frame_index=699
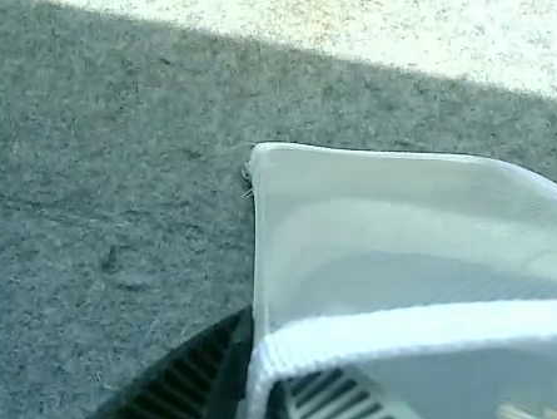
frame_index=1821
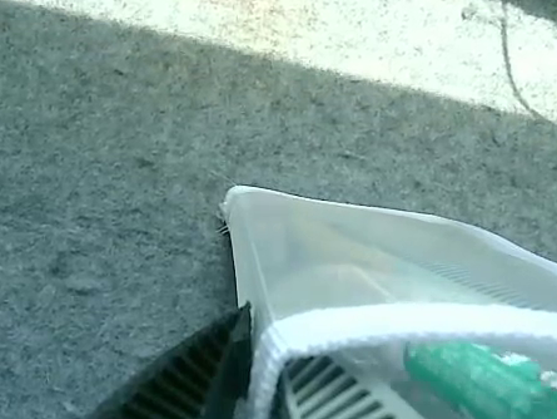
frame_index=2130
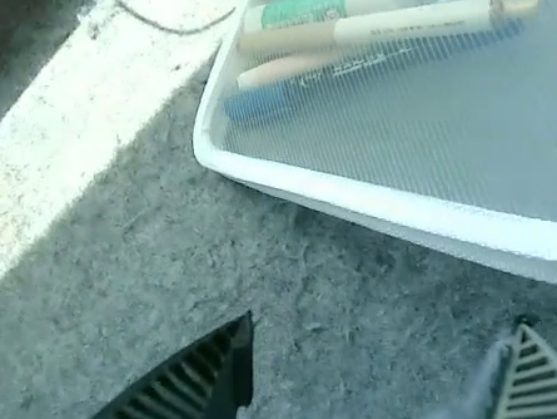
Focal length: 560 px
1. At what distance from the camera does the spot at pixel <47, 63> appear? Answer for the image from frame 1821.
0.323m
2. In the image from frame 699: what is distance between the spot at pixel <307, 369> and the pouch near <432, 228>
0.188m
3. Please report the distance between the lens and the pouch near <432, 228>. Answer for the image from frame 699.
0.277m
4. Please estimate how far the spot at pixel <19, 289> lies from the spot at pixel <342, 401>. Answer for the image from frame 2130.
0.194m
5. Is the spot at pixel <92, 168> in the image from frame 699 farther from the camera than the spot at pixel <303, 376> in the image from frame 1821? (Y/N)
Y
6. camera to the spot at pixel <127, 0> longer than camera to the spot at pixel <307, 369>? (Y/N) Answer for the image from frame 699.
Y
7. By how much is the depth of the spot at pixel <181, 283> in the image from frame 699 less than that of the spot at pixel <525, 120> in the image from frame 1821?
0.051m
